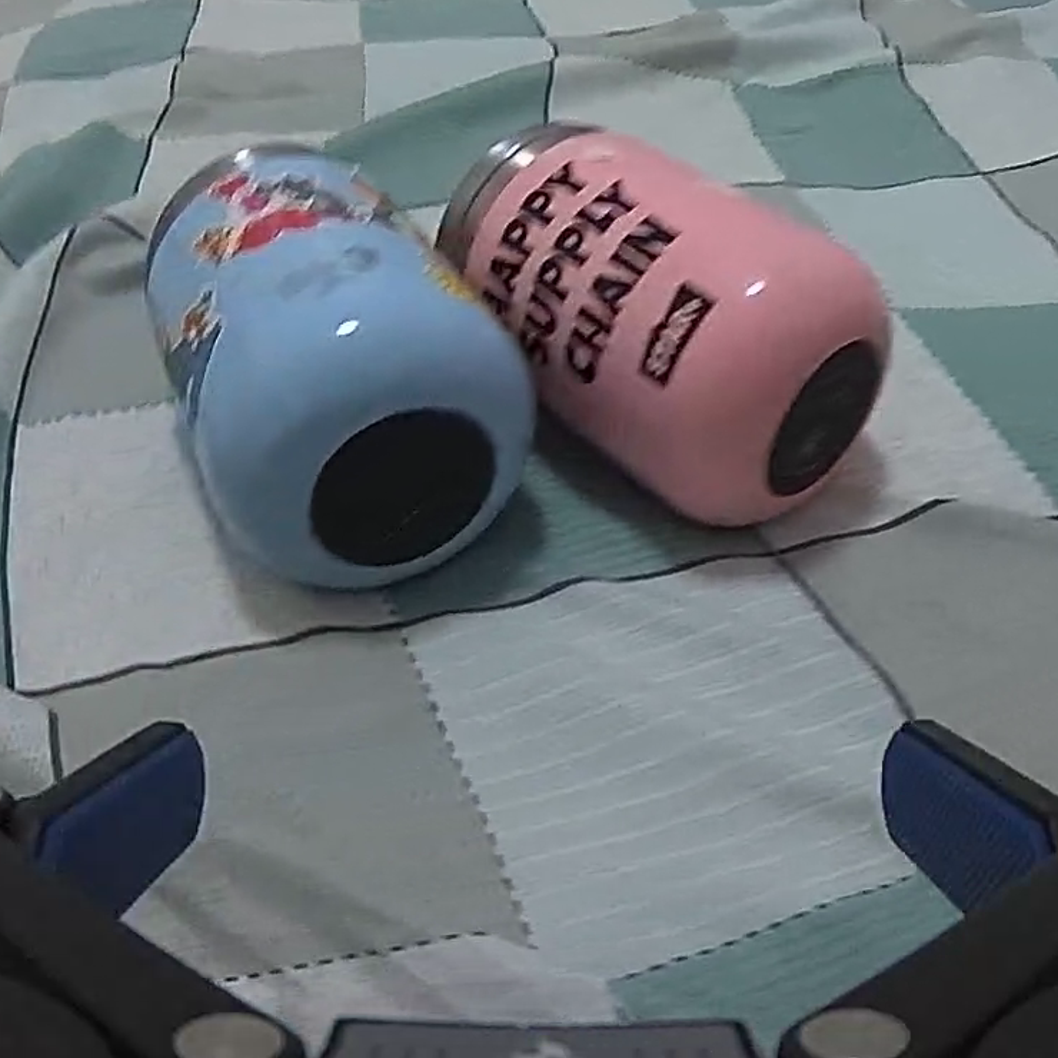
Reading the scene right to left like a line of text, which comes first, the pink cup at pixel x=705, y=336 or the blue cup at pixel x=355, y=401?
The pink cup.

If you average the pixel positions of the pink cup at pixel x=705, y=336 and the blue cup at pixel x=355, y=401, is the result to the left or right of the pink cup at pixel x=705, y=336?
Left.

